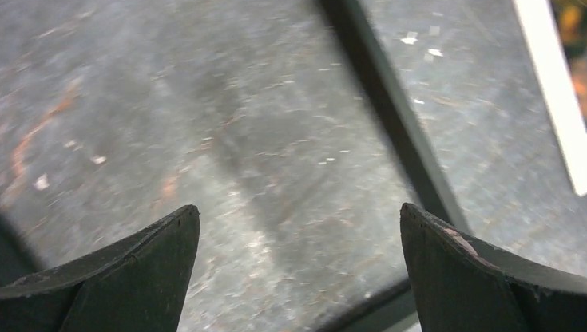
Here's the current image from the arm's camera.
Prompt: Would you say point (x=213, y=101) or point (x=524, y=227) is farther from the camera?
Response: Point (x=524, y=227).

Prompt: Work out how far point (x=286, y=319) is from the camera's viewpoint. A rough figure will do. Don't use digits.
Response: Thirty-one centimetres.

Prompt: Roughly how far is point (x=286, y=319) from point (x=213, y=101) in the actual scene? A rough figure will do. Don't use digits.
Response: Twenty centimetres.

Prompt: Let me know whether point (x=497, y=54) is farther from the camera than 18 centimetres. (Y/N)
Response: Y.

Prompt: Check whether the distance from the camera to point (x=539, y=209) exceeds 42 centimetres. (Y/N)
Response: N.

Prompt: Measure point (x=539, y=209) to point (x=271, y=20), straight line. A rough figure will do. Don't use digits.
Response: Thirty centimetres.

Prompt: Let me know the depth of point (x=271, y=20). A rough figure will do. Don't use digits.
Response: Twenty-seven centimetres.

